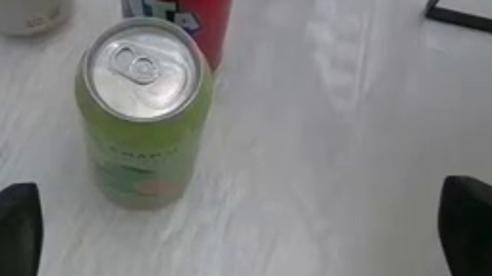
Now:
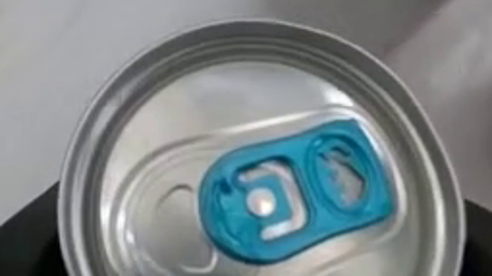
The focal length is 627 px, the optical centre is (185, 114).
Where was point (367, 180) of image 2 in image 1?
moved
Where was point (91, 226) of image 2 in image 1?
moved
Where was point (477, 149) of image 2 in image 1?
hidden
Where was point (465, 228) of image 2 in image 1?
on the gripper
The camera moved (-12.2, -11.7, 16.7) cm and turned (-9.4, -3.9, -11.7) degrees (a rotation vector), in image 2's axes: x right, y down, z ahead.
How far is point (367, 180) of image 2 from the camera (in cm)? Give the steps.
In image 1: it moved, so can't triangulate
Depth ≈ 8.5 cm
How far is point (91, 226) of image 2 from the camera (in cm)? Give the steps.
In image 1: it moved, so can't triangulate
Depth ≈ 8.3 cm
